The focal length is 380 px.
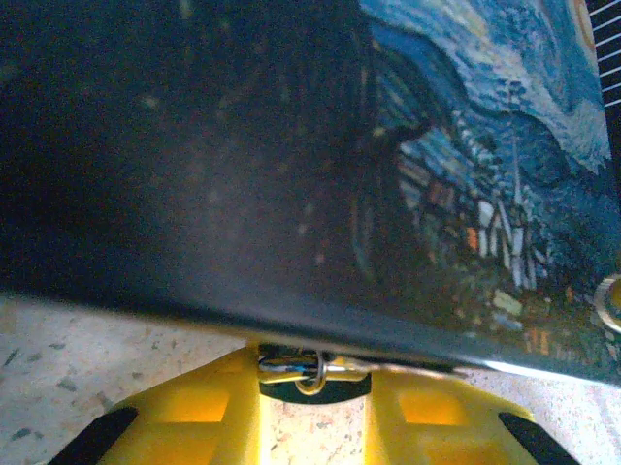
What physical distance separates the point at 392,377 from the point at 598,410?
1.060ft

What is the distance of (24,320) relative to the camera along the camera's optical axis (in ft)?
0.247

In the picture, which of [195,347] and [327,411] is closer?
[195,347]

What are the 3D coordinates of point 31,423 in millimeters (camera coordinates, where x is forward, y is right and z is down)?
(73, -55, 38)

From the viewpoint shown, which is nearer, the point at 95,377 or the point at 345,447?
the point at 95,377

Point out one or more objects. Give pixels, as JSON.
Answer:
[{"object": "tiny dark padlock", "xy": [315, 389]}]

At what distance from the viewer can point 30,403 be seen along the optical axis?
0.242 feet

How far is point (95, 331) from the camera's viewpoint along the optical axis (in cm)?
8.3

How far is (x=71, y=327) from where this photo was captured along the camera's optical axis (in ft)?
0.263

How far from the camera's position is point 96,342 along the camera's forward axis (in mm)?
83

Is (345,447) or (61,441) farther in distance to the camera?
(345,447)

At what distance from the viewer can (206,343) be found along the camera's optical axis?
99mm

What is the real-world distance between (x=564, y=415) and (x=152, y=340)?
278 millimetres

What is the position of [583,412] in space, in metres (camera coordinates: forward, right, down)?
(0.273, 0.200, 0.132)

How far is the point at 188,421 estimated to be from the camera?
0.201 ft

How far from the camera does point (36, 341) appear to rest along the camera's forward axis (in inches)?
2.99
